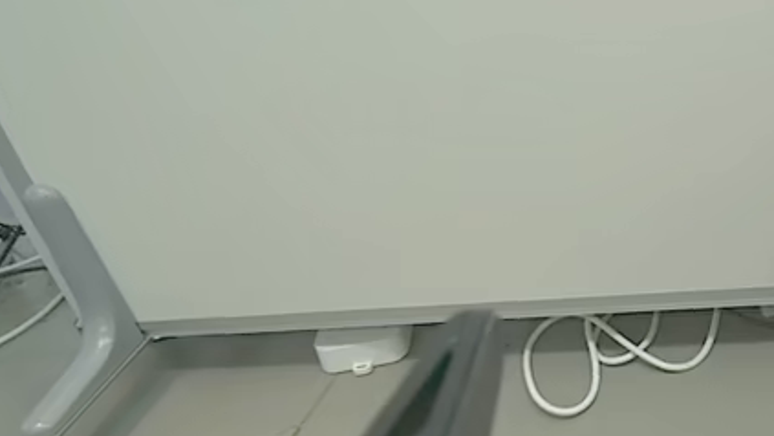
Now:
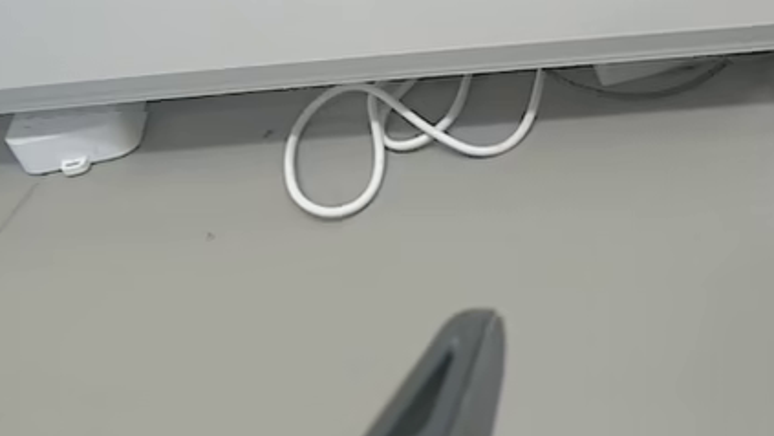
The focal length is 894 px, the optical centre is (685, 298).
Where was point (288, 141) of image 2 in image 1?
[524, 354]
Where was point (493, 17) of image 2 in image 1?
[692, 271]
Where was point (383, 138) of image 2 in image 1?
[597, 355]
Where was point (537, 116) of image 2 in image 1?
[715, 341]
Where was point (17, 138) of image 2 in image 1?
[322, 346]
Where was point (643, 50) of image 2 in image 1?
out of view
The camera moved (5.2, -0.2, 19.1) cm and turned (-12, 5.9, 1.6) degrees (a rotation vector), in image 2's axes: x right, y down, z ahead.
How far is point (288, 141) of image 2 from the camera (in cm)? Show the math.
In image 1: (524, 354)
Lens distortion: small
Without the rotation = (524, 354) rotated by (12, -5.9, -1.6) degrees = (424, 171)
Disparity in x = 424 - 288 = 136 px
Pixels from centre = 424 - 685 = -261 px
Depth = (focal length * move right - pixels from centre * move ahead) / disparity = (894 * 5.2 - (-261) * 19.1) / 136 = (4648.8 - (-4985.1)) / 136 = 9633.9 / 136 = 70.8 cm
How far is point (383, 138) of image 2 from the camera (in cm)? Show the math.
In image 1: (597, 355)
Lens distortion: small
Without the rotation = (597, 355) rotated by (12, -5.9, -1.6) degrees = (500, 170)
Disparity in x = 500 - 383 = 117 px
Pixels from centre = 500 - 685 = -185 px
Depth = (focal length * move right - pixels from centre * move ahead) / disparity = (894 * 5.2 - (-185) * 19.1) / 117 = (4648.8 - (-3533.5)) / 117 = 8182.3 / 117 = 69.9 cm
